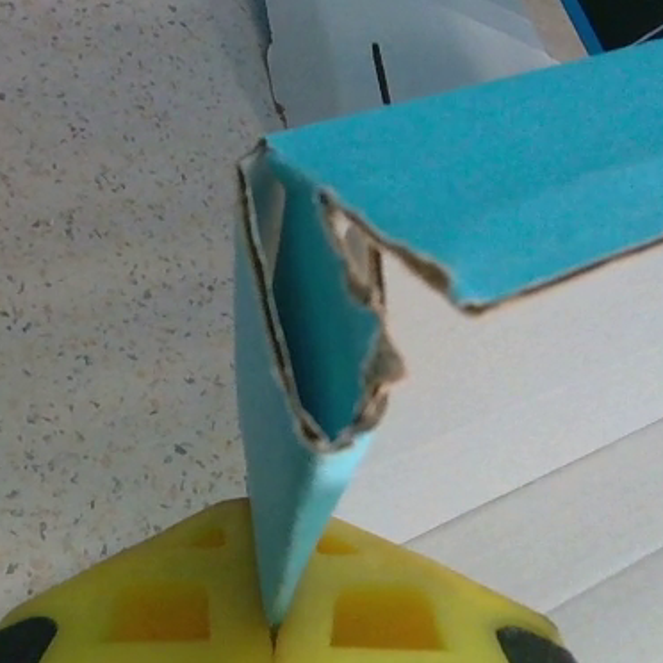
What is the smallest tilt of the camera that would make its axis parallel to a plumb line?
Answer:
approximately 47°
